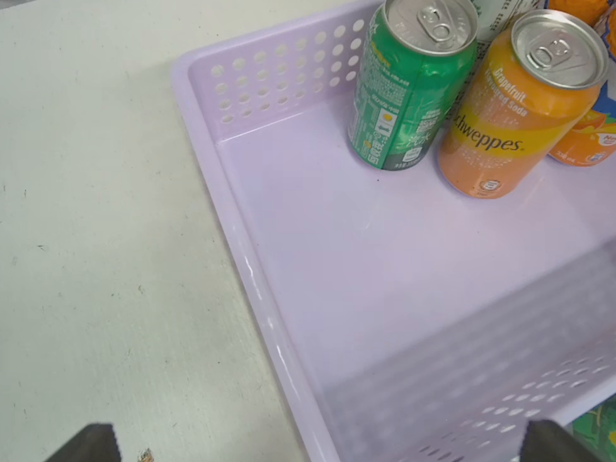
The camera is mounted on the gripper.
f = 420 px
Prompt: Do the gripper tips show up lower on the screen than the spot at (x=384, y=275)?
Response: yes

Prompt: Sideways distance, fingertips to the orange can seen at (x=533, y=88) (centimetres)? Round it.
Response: 13 centimetres to the right

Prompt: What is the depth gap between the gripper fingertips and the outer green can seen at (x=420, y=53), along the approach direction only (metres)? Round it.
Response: 0.18 metres

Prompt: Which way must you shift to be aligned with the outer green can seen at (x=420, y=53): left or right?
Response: right

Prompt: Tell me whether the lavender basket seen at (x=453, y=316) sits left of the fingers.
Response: no

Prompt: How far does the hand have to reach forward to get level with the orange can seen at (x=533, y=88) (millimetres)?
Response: 169 millimetres

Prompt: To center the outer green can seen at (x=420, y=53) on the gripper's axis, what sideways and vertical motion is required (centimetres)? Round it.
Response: 7 centimetres to the right / 5 centimetres up

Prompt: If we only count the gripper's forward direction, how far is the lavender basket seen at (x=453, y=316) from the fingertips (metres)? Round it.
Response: 0.16 metres

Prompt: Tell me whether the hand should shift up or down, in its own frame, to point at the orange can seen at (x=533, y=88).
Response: up

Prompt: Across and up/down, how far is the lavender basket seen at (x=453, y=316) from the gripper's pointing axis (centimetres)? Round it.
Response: 10 centimetres to the right / 11 centimetres down

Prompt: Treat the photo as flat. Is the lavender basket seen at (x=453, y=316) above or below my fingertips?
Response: above

